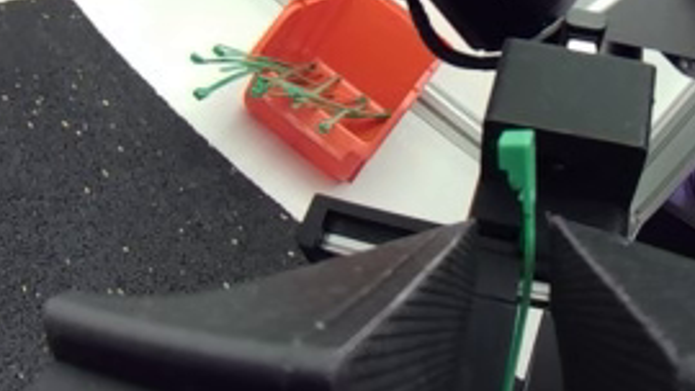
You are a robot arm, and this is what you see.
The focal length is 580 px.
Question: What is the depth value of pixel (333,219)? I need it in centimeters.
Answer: 20.9 cm

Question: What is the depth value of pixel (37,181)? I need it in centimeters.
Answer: 35.6 cm

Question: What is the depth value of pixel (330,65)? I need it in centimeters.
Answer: 71.2 cm

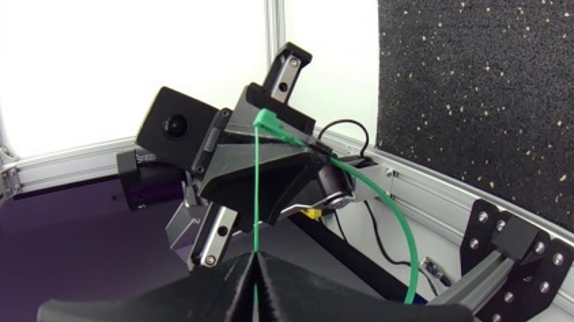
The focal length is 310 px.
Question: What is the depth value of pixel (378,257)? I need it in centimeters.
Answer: 57.8 cm

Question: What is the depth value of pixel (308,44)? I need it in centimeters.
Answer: 68.3 cm

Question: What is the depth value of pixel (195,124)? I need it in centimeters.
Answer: 20.0 cm

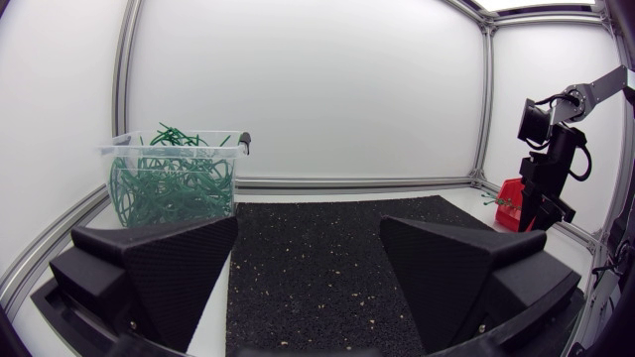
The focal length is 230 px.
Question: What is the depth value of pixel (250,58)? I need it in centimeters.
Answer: 54.5 cm

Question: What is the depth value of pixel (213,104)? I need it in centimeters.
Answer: 55.5 cm

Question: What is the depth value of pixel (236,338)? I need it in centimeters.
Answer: 17.1 cm

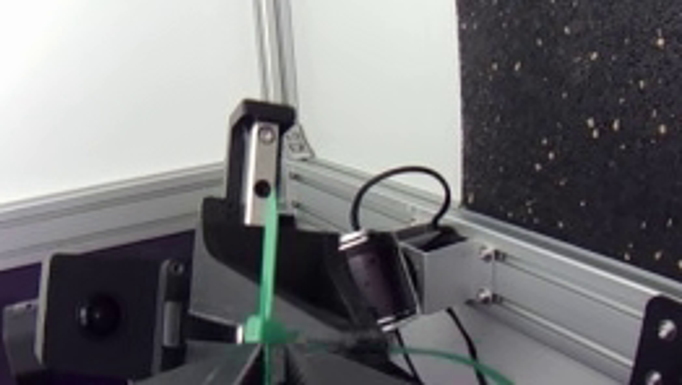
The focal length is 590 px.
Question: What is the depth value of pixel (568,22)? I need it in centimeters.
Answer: 40.2 cm

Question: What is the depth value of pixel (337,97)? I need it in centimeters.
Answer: 73.1 cm

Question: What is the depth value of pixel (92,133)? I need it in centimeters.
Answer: 72.1 cm

